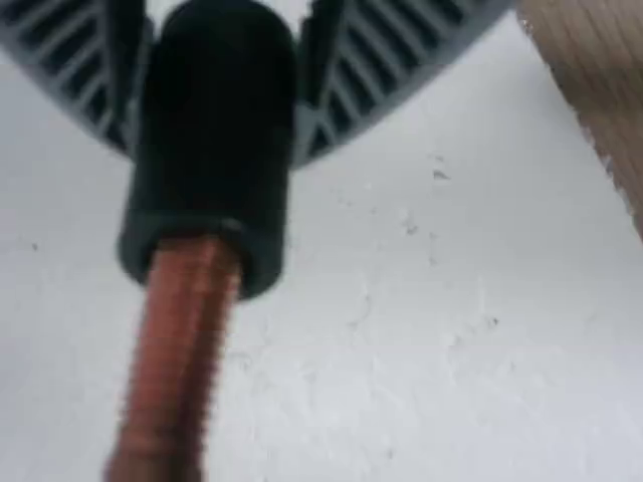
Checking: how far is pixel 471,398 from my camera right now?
217 mm
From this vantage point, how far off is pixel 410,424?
213 mm
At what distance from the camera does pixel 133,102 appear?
92 mm
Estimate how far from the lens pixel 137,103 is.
92 mm
